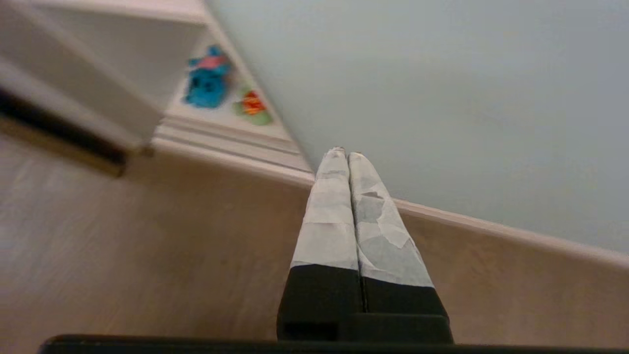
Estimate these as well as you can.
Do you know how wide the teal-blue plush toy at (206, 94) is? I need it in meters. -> That'd be about 0.107 m.
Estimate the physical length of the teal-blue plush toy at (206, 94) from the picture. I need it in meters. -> Best guess, 0.193 m.
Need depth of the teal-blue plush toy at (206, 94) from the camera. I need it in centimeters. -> I'd say 93.3 cm.
